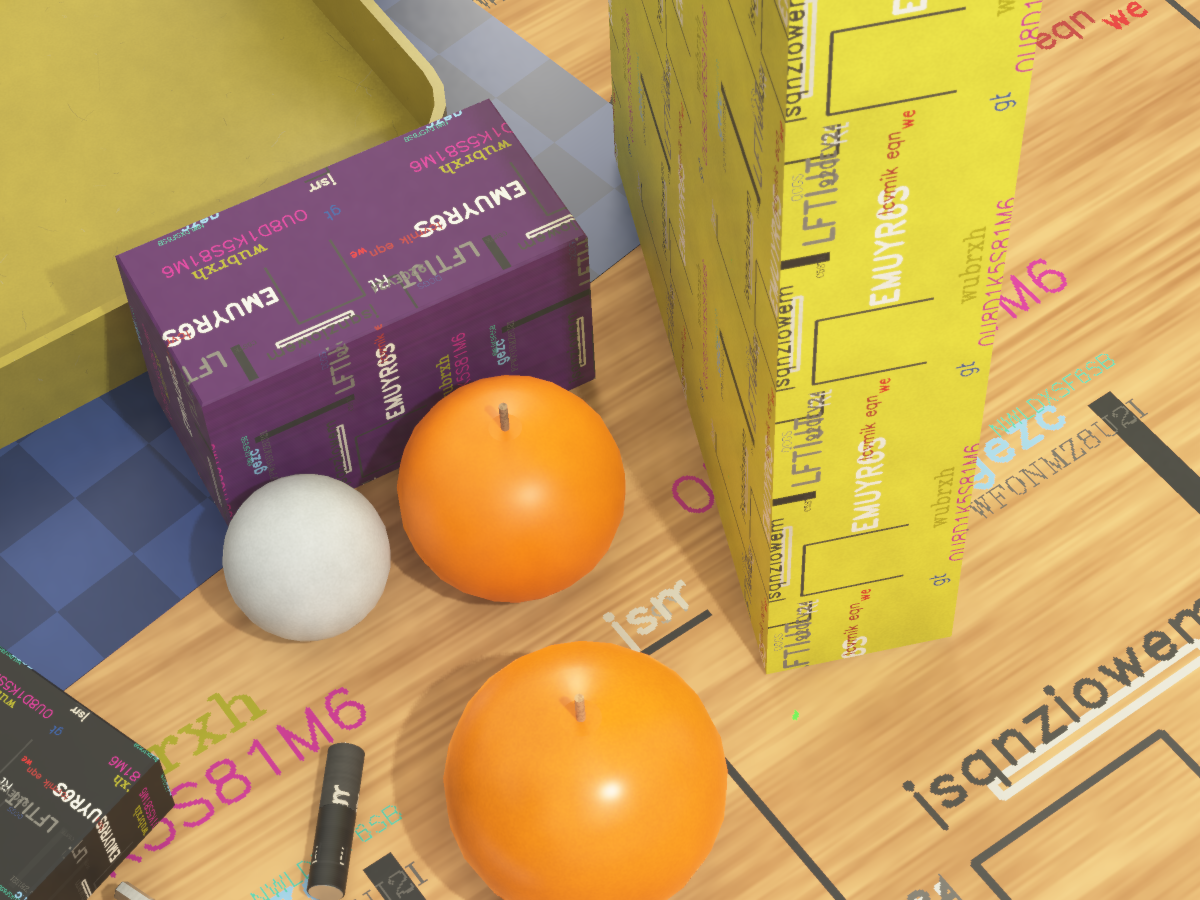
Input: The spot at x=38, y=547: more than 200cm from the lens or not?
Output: Nope
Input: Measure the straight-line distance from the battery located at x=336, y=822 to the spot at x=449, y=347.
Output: It comes to 14.3cm.
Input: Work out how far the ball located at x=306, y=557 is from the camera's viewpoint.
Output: Approximately 74.9cm.
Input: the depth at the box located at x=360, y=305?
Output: 76.6cm.
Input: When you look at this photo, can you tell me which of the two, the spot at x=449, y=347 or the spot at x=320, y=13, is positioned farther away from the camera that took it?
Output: The spot at x=320, y=13, it's more distant.
